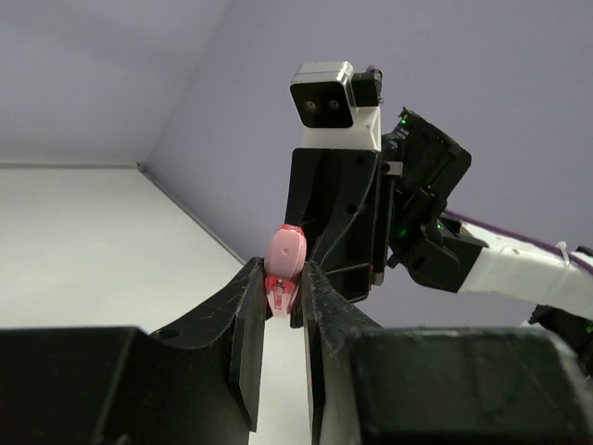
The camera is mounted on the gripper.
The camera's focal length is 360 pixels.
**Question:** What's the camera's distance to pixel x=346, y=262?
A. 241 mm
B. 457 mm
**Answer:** A. 241 mm

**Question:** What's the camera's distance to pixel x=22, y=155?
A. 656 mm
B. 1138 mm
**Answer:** A. 656 mm

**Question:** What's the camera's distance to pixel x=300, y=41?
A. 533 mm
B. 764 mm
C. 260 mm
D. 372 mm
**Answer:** B. 764 mm

